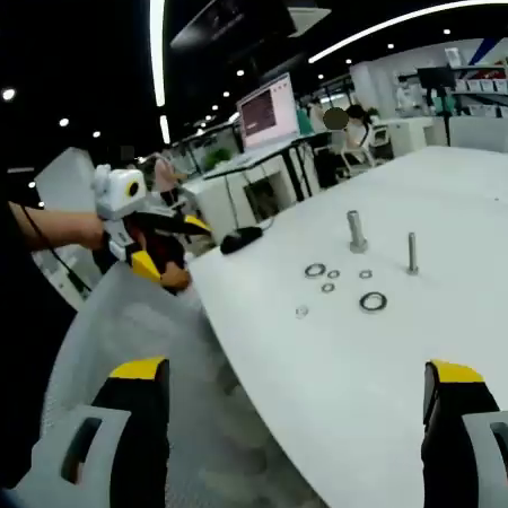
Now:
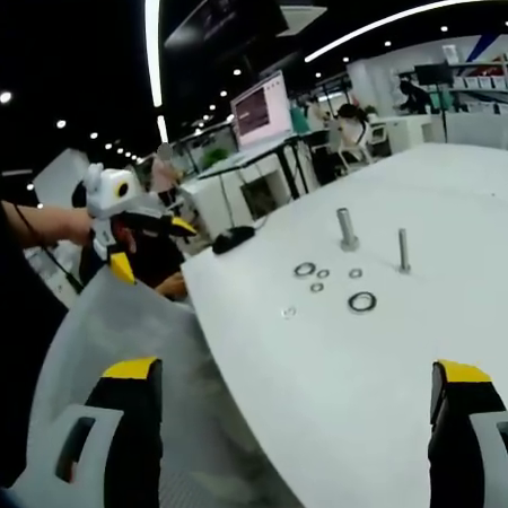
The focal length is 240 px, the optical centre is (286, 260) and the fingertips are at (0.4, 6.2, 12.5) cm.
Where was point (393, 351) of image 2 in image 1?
[403, 349]
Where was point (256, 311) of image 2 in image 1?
[268, 310]
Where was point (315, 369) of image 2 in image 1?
[328, 366]
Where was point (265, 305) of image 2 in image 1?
[276, 305]
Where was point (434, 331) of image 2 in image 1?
[441, 332]
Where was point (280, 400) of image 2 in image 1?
[294, 396]
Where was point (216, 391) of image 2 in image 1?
[227, 389]
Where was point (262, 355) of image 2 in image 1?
[275, 352]
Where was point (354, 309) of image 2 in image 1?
[365, 308]
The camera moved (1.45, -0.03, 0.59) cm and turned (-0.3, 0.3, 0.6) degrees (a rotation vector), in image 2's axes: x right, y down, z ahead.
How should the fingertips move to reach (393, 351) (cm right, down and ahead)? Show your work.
In image 1: (403, 349)
Lens distortion: too large to triangulate
Depth ≈ 19.9 cm
Right of the camera ≈ 10.1 cm
Down from the camera ≈ 8.6 cm
Offset = (right, down, depth) - fingertips = (10.1, 8.6, 19.9) - (0.4, 6.2, 12.5) = (9.7, 2.4, 7.4) cm
Would the fingertips close on that exact spot? no
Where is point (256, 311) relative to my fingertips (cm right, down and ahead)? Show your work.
In image 1: (268, 310)
Lens distortion: small
Without the rotation = (268, 310) rotated by (0.3, -0.3, -0.6) degrees = (267, 309)
Disparity in x = 267 - 256 = 11 px
Pixels from centre = 267 - 286 = -19 px
Depth = (focal length × move right - pixels from centre × move ahead) / disparity = (240 × 1.45 - (-19) × 0.59) / 11 = (348 - (-11.21)) / 11 = 359.21 / 11 = 32.7 cm
Right of the camera = (x - centre x) × depth / focal length = (256 - 286) × 32.7 / 240 = -4.1 cm
Down from the camera = (y - centre y) × depth / focal length = (311 - 260) × 32.7 / 240 = 6.9 cm
Offset = (right, down, depth) - fingertips = (-4.1, 6.9, 32.7) - (0.4, 6.2, 12.5) = (-4.5, 0.7, 20.2) cm
Would the fingertips close on that exact spot? no
